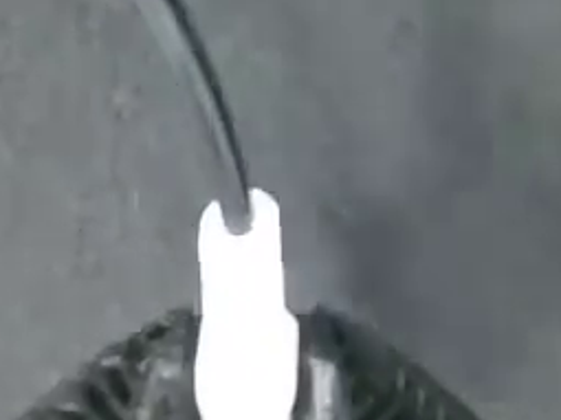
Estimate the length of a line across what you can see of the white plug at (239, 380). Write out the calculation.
True span ≈ 1.2 cm
Opposite edges: (194, 380), (295, 380)
Apparent span = 295 - 194 = 101 px
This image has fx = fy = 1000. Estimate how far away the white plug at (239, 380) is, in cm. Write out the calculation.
Distance from the camera = focal length · true span / apparent span = 1000 · 1.2 / 101 = 11.9 cm
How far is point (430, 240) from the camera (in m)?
0.13
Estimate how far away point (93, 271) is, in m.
0.14
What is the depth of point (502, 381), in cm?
14.4
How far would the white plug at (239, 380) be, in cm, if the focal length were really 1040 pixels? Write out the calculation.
Distance from the camera = focal length · true span / apparent span = 1040 · 1.2 / 101 = 12.4 cm
